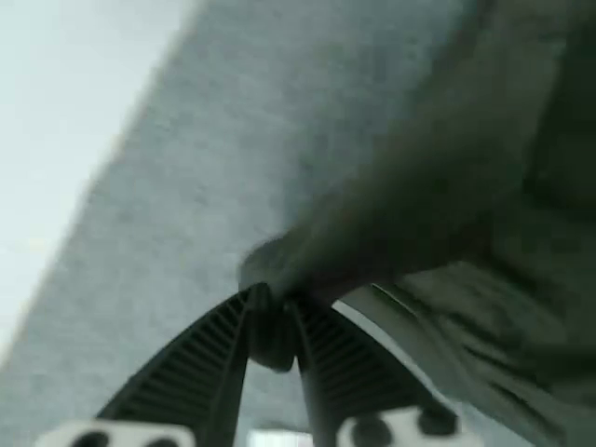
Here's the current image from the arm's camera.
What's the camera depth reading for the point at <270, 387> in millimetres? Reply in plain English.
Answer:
Around 287 mm.
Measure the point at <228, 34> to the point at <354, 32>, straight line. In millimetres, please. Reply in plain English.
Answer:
Approximately 94 mm.
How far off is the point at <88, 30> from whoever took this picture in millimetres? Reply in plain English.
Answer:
314 mm.
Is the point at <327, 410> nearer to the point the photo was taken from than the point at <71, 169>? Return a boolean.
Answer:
true
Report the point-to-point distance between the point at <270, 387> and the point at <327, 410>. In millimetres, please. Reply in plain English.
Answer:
About 219 mm.
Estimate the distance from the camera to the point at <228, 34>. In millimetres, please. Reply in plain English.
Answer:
Depth: 297 mm.
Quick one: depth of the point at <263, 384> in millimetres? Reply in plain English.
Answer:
Depth: 289 mm.
